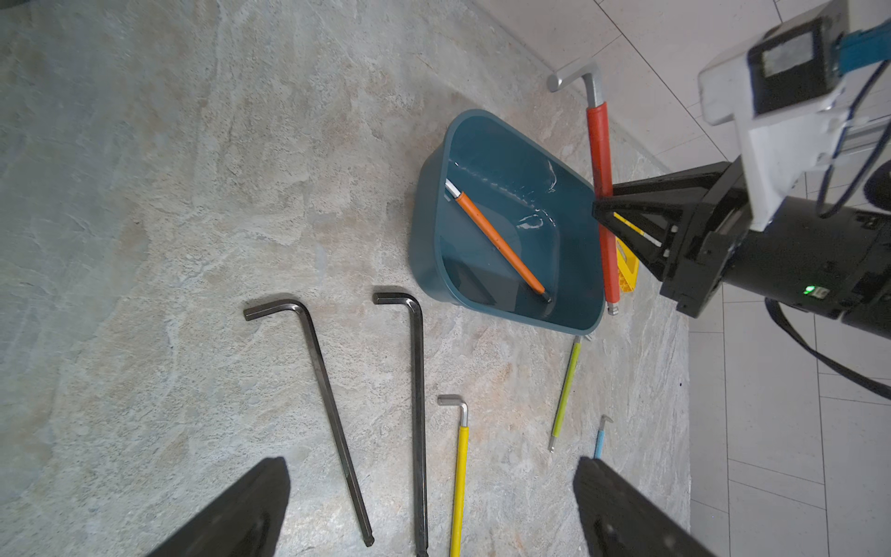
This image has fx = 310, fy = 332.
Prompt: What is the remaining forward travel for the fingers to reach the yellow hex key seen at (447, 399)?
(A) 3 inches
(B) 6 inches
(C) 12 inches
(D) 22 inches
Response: (B) 6 inches

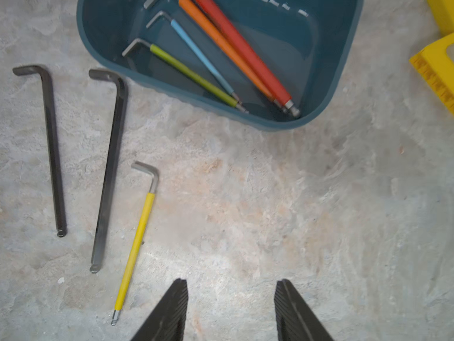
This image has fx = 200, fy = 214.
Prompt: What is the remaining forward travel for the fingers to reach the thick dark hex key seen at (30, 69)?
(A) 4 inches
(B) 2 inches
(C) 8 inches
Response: (C) 8 inches

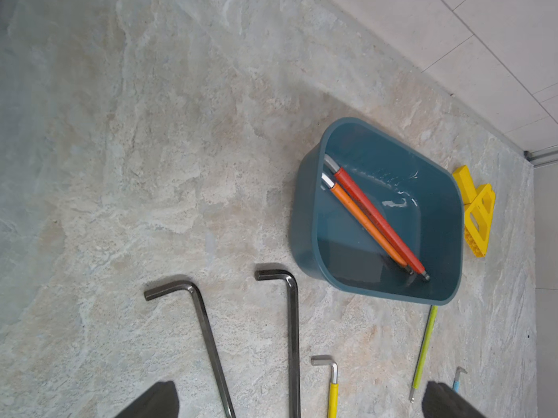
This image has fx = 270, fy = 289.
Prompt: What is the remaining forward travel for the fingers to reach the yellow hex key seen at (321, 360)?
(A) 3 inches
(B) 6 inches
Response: (B) 6 inches

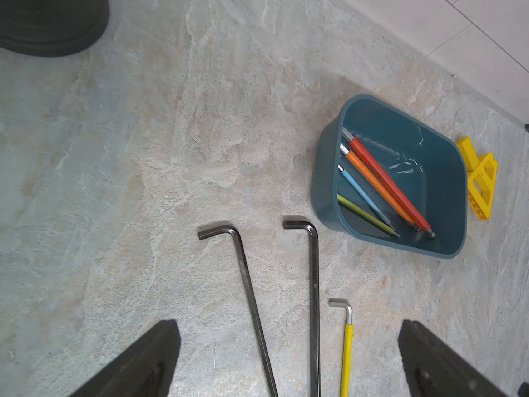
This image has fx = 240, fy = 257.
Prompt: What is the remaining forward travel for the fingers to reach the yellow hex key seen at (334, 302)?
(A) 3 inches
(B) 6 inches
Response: (B) 6 inches

